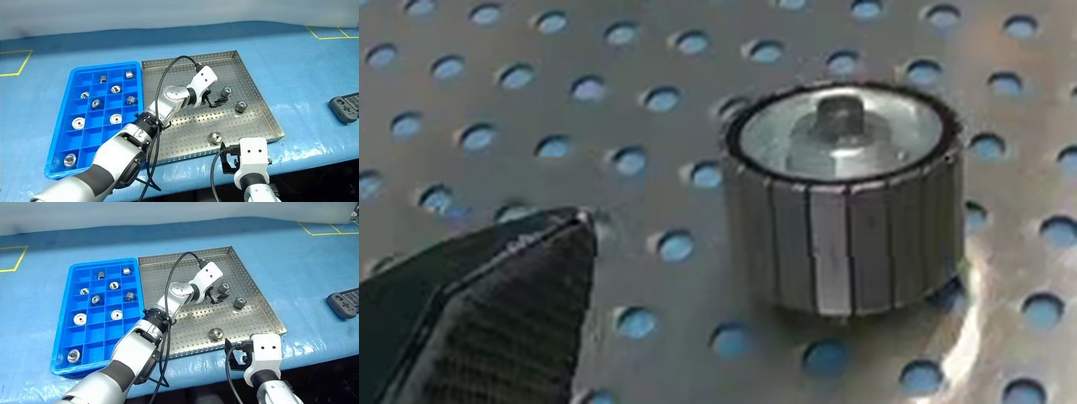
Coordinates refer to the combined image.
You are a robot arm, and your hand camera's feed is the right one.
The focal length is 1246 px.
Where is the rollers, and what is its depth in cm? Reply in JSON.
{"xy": [843, 195], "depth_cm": 20.1}
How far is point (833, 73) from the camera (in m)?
0.255
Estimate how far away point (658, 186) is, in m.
0.239
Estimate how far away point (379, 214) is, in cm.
23.7
